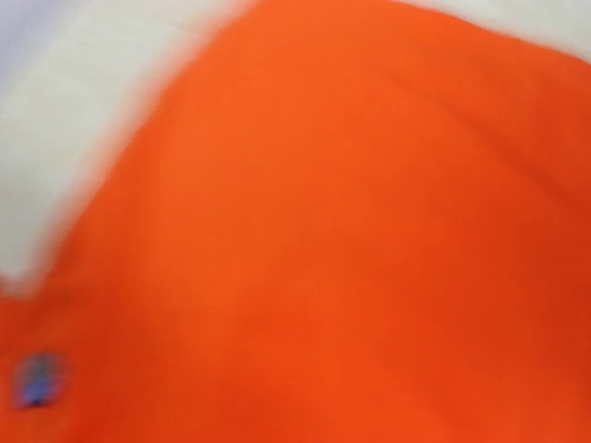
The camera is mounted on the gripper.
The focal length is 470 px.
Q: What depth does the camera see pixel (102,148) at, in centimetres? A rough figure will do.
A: Maybe 43 centimetres.
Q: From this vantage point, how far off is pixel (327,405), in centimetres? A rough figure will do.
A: I'd estimate 23 centimetres.
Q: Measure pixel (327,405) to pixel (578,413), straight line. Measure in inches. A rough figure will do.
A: They're about 5 inches apart.
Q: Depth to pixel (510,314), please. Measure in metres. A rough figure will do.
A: The depth is 0.21 metres.
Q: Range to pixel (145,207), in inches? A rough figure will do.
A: Estimated at 14 inches.
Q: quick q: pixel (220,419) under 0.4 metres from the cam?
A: yes
